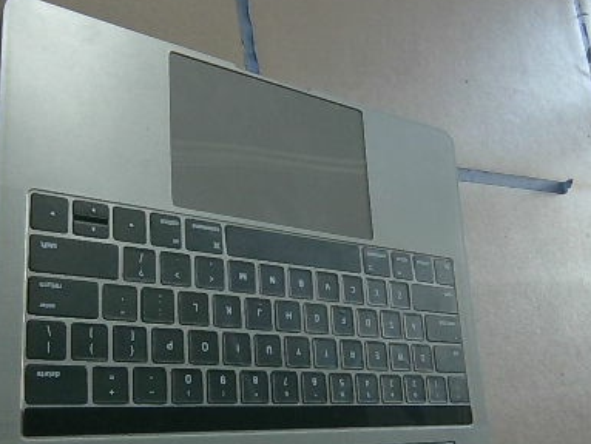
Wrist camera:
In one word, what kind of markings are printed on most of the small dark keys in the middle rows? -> Letters
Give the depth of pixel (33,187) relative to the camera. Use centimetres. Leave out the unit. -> 31.1
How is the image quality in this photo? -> The image is a little soft and grainy, with dull, muted colours.
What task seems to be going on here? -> The camera seems to be looking down at an open laptop, perhaps to handle it or press its keys.
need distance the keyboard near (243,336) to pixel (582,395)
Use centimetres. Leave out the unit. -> 31.2
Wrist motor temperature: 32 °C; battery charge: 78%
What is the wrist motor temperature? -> 32 °C
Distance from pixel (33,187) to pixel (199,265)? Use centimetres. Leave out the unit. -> 8.8
